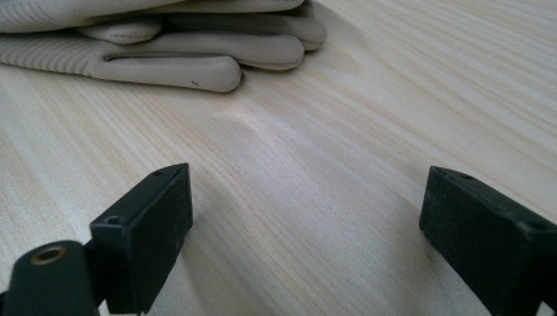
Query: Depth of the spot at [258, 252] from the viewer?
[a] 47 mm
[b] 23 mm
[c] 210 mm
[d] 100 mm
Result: d
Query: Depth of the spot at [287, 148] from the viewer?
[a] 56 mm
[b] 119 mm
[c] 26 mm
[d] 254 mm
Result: b
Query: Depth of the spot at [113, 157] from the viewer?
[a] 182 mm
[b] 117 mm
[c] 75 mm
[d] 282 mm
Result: b
